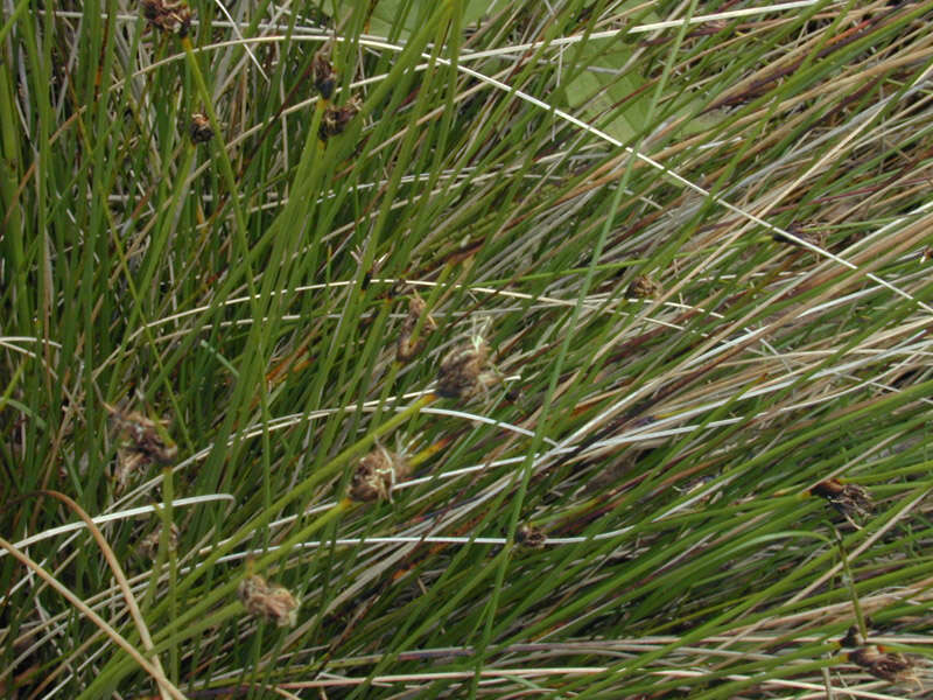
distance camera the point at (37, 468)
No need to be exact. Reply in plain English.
I'd estimate 40 cm.
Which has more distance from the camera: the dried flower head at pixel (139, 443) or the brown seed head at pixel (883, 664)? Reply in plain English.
the brown seed head
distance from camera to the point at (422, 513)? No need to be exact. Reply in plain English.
Its depth is about 44 cm.
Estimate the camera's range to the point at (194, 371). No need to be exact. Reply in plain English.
Around 43 cm.
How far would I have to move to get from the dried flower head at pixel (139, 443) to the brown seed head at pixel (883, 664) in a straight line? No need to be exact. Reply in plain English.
About 18 cm.
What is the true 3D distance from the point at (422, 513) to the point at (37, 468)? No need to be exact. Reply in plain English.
About 12 cm, straight-line.
